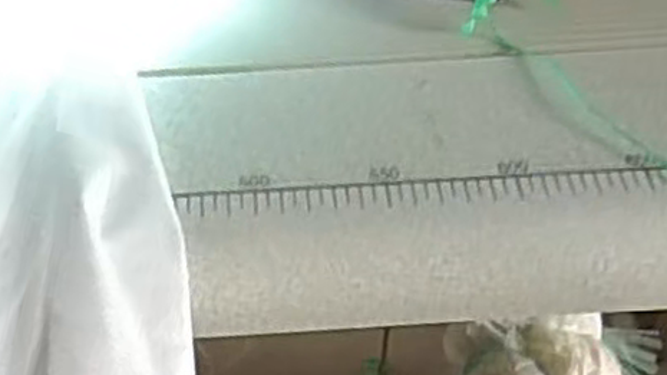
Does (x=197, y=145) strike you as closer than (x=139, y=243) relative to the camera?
No

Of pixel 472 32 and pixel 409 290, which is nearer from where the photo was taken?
pixel 409 290

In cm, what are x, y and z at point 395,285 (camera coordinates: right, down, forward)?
(2.3, 3.6, 37.1)

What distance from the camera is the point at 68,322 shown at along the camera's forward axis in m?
0.320

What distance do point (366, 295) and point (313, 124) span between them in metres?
0.073

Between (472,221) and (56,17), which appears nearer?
(472,221)

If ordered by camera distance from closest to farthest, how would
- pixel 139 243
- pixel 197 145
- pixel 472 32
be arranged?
pixel 139 243 < pixel 197 145 < pixel 472 32

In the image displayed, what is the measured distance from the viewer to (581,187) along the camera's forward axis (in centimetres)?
38.4

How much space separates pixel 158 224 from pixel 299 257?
0.052m

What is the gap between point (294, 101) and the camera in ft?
1.330

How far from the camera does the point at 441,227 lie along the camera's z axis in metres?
0.371

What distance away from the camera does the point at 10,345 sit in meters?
0.321

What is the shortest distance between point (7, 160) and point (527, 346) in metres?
0.307

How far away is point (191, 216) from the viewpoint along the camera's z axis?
0.367 metres

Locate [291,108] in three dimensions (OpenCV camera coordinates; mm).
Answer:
(-17, -32, 402)

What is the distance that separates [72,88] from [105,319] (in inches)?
4.28

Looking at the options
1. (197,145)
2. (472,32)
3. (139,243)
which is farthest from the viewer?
(472,32)

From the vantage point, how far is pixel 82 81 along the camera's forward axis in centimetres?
39.5

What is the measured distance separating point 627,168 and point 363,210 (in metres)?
0.103

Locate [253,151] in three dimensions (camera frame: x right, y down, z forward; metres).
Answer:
(-0.031, -0.014, 0.388)

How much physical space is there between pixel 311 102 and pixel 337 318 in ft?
0.292

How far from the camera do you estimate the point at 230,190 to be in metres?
0.376

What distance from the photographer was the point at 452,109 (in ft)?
1.328
